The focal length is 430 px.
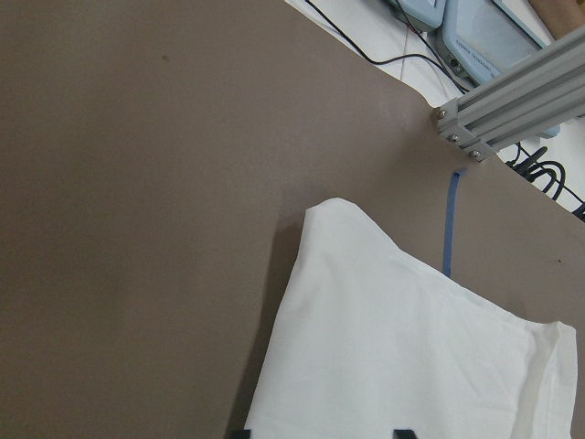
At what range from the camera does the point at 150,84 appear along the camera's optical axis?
26.8cm

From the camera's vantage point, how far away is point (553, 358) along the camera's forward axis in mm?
408

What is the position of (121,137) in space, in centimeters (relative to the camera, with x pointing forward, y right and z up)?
(24.8, -10.0, 4.9)

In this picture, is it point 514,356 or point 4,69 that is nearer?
point 4,69

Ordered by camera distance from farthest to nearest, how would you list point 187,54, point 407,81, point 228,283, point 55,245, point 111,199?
point 407,81 → point 187,54 → point 228,283 → point 111,199 → point 55,245

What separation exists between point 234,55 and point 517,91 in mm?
232

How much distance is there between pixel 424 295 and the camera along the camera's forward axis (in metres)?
0.345

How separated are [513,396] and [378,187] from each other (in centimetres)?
21.9

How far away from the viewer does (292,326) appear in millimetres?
271

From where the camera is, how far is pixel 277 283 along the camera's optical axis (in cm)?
27.9

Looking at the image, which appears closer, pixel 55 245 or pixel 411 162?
pixel 55 245

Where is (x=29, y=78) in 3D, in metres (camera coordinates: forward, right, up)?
(0.229, -0.143, 0.078)

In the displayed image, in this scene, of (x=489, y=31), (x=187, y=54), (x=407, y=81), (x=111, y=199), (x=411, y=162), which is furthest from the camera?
(x=489, y=31)

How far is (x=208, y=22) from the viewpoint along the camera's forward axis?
0.306 metres

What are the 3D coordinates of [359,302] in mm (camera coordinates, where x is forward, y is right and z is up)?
(309, 49, -58)

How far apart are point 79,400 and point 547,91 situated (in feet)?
1.272

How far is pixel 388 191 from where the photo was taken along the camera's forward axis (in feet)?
1.183

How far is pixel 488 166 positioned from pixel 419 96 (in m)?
0.113

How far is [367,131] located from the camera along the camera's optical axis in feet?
1.204

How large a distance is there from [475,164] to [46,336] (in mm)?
405

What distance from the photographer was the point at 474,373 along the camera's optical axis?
13.87 inches

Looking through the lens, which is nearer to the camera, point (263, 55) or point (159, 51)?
point (159, 51)

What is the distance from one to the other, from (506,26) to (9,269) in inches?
33.57
